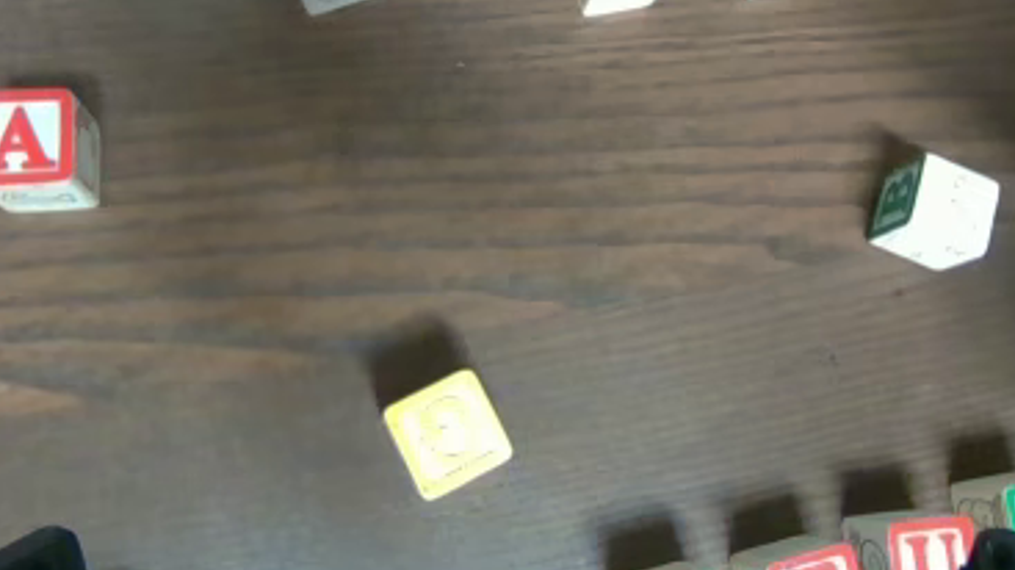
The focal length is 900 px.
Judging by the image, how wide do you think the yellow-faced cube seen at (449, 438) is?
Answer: 0.030 m, roughly.
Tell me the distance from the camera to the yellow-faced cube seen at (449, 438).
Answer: Looks like 0.270 m.
